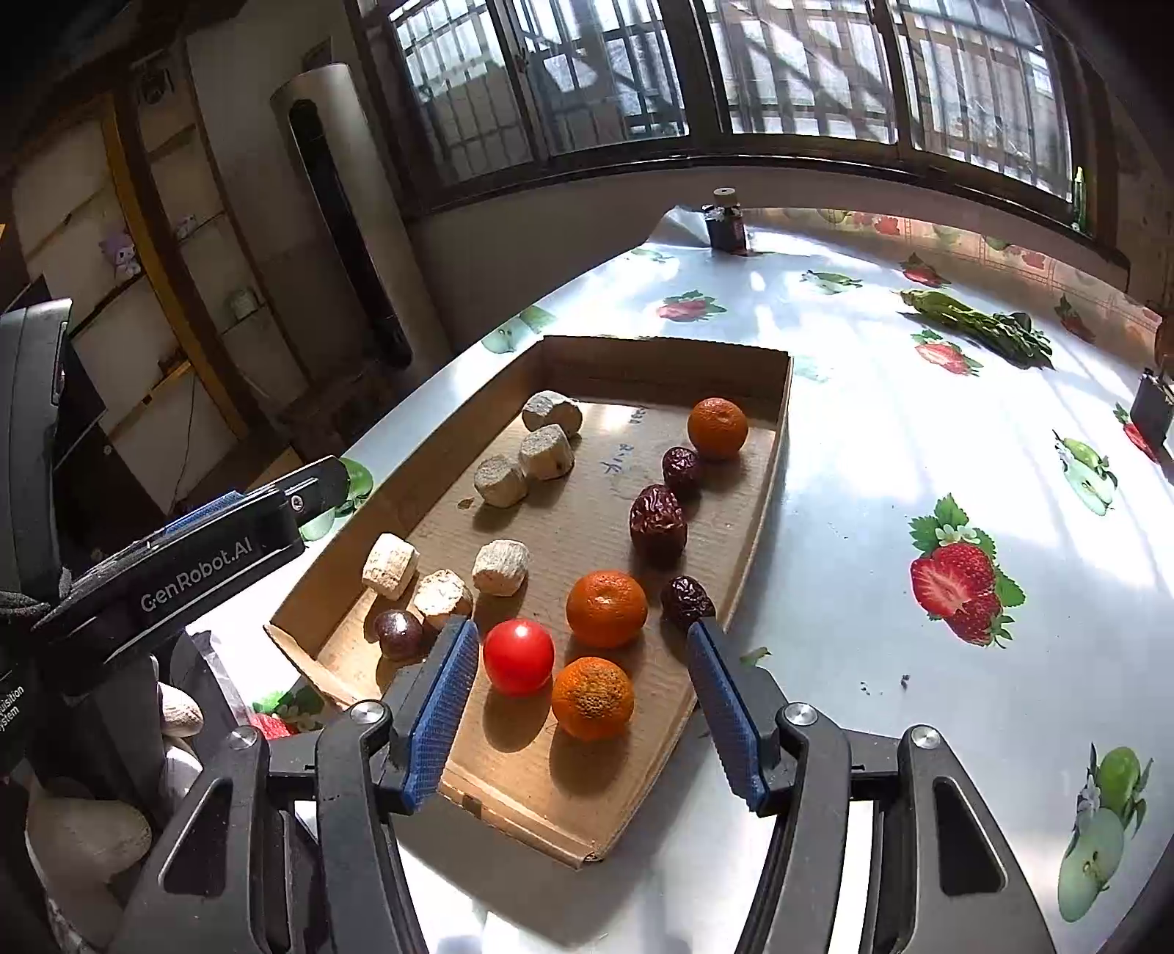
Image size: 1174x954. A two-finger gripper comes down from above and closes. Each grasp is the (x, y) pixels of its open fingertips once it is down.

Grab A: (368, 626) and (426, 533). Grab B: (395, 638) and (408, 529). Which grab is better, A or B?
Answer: A

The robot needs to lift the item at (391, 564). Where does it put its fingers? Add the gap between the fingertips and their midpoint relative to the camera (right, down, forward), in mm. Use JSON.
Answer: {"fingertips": [[376, 613], [426, 546]], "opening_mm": 49, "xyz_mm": [-100, 40, 236]}

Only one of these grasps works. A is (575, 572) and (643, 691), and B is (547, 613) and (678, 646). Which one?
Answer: B

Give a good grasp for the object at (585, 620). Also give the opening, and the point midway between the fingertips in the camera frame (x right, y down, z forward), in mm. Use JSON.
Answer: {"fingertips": [[550, 644], [671, 603]], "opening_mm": 55, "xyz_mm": [13, 51, 190]}

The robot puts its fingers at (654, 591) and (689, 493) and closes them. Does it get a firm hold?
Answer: No

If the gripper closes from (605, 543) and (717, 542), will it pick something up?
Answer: Yes

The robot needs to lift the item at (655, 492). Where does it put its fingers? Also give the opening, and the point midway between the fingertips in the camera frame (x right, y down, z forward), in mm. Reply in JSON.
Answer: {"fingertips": [[612, 542], [706, 531]], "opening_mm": 47, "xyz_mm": [39, 15, 219]}

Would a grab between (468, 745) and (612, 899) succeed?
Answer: Yes

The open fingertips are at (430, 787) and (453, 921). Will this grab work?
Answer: No

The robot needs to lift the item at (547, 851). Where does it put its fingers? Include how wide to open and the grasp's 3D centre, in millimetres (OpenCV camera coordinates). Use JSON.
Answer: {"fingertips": [[565, 795], [579, 896]], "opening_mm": 40, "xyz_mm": [-3, 119, 125]}

